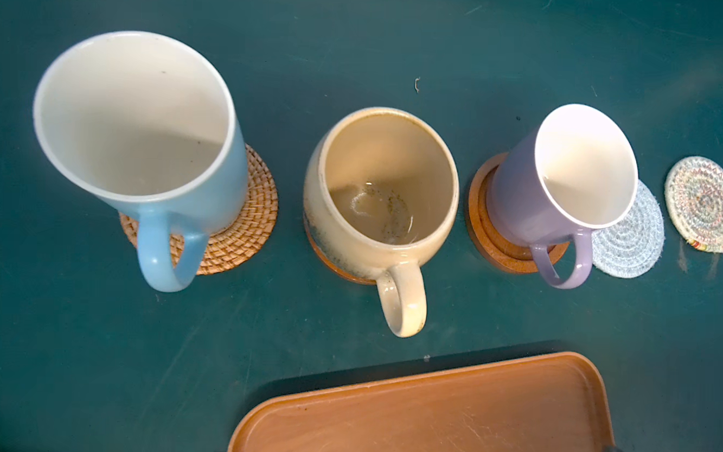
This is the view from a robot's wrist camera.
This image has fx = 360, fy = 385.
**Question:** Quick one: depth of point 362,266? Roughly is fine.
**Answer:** 23 centimeters.

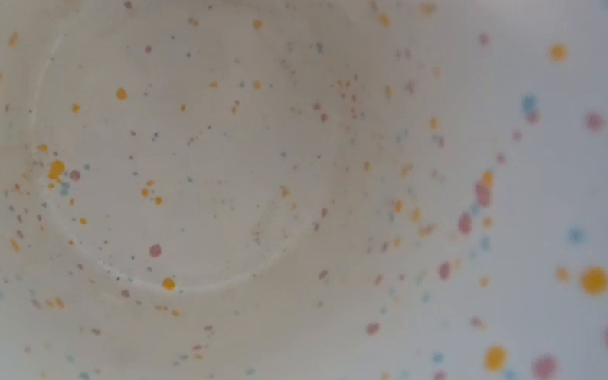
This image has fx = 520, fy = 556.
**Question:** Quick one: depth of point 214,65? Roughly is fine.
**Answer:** 12 centimeters.

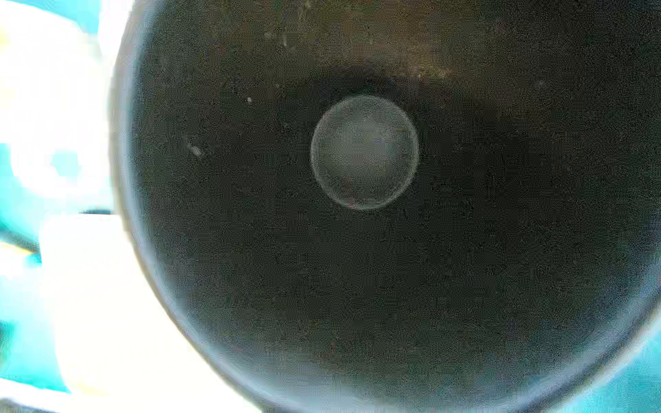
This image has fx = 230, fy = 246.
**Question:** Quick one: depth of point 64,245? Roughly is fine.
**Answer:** 28 centimeters.

